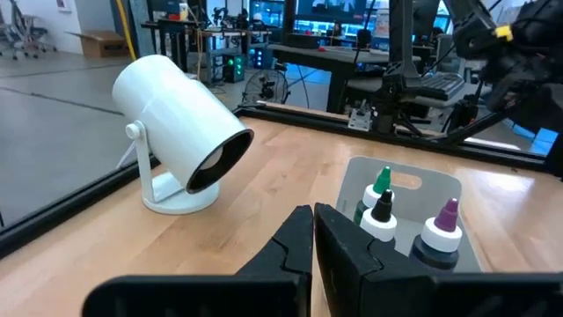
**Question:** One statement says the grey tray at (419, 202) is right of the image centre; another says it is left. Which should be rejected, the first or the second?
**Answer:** The second.

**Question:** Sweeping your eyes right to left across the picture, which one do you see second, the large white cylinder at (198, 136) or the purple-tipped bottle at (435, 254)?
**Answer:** The large white cylinder.

